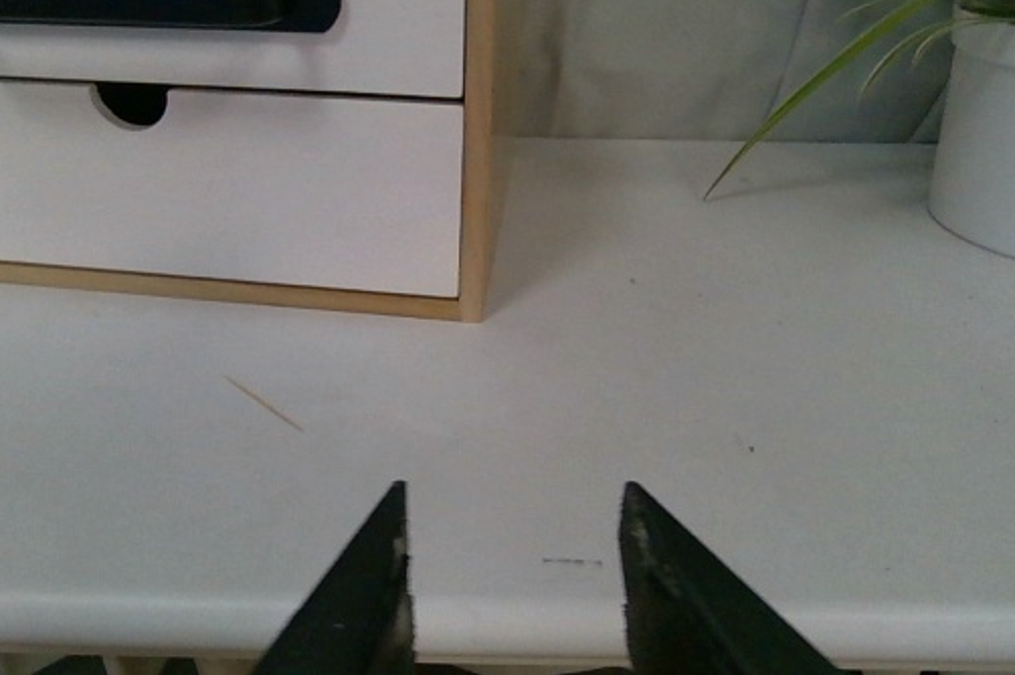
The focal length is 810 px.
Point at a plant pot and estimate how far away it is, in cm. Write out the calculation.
Location: (1003, 188)
Edge pixels: (1003, 25), (1003, 253)
Span in the image = 253 - 25 = 228 px
True span ≈ 13.4 cm
Depth = focal length · true span / span in the image = 810 · 13.4 / 228 = 47.6 cm
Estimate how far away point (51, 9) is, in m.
0.329
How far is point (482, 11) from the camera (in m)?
0.331
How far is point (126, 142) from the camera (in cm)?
38.9
